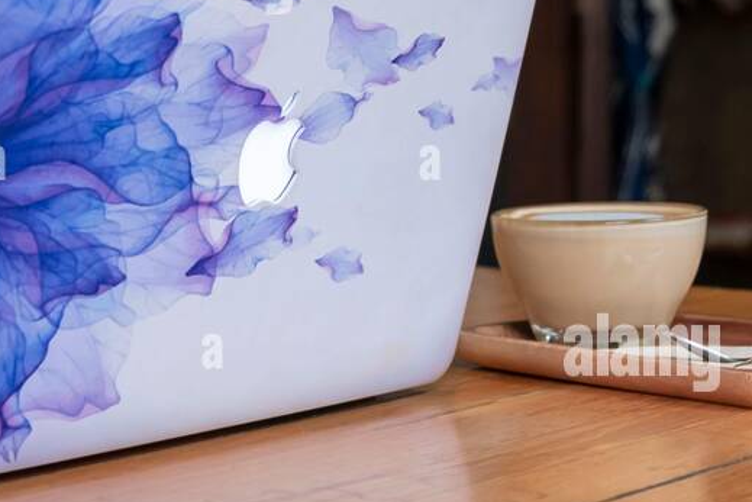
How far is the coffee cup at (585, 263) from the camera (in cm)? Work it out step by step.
Edge pixels: (493, 246), (705, 246)
True size ≈ 11.5 cm
Apparent size = 705 - 493 = 212 px
Focal length ≈ 2090 px
Depth = focal length * true size / apparent size = 2090 * 11.5 / 212 = 113.4 cm
